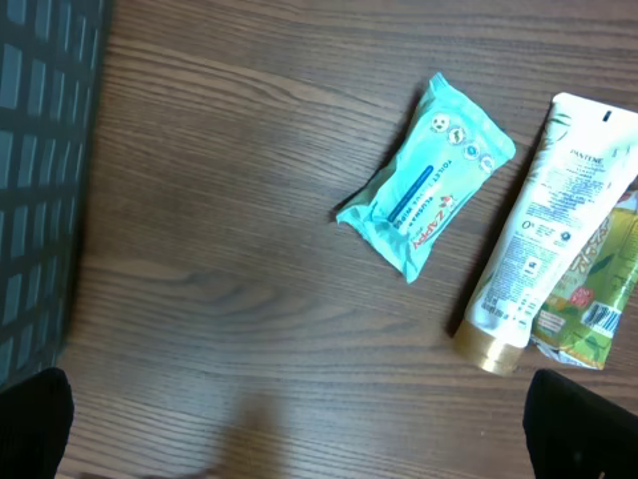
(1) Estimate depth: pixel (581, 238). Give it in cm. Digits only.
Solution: 31.2
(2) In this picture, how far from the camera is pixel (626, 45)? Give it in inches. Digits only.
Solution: 13.4
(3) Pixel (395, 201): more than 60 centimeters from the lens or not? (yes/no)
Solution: No.
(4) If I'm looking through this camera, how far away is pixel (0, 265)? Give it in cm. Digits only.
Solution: 20.1
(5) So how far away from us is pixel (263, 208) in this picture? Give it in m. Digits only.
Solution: 0.339
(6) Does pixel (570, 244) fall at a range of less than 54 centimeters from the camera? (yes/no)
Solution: Yes.
